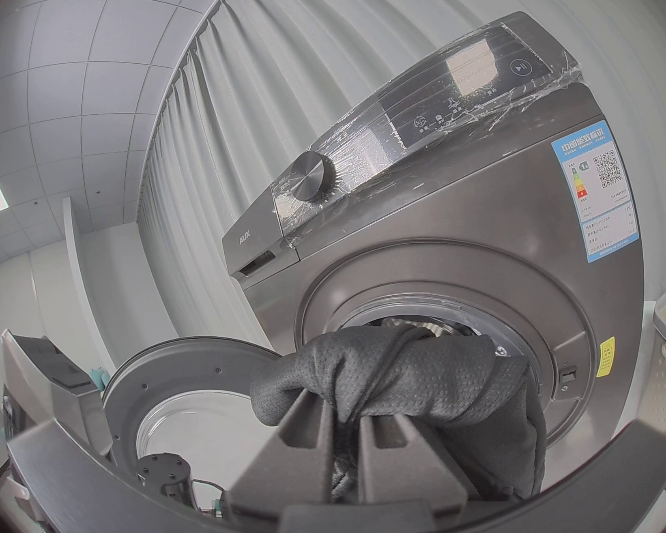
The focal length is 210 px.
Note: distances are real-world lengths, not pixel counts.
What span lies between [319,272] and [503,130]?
0.259 meters

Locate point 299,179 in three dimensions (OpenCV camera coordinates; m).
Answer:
(-0.040, -0.104, 0.240)

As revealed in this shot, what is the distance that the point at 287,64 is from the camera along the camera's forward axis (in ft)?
2.372

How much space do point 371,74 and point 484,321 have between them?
849 millimetres

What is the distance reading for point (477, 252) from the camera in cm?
17.3

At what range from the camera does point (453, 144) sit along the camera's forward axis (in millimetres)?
147

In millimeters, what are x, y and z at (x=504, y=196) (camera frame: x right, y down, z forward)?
(147, -58, 142)

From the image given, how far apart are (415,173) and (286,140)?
0.880 meters

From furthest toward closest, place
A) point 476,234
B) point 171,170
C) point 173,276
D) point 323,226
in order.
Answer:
point 173,276, point 171,170, point 323,226, point 476,234

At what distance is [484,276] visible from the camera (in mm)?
177

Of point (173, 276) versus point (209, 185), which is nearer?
point (209, 185)

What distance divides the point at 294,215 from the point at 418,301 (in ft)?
0.614

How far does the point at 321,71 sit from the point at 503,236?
3.304 feet

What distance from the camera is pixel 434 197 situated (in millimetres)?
176

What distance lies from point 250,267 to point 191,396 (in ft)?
0.816

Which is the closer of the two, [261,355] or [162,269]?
[261,355]

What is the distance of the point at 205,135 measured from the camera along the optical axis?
3.830ft

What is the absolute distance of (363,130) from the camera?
0.192 m

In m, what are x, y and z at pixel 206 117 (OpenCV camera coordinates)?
(-0.891, -1.020, 1.130)

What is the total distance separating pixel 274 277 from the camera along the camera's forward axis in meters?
0.348

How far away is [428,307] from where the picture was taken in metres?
0.219

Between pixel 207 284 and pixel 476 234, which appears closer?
pixel 476 234

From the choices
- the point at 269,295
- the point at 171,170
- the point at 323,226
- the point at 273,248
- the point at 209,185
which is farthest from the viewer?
the point at 171,170
